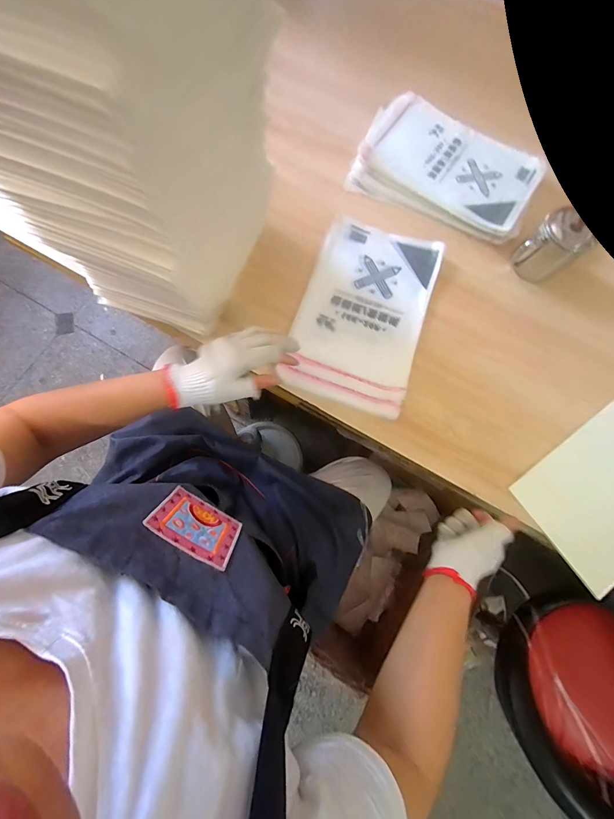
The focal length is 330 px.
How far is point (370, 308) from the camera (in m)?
0.56
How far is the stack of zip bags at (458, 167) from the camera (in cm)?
65.2
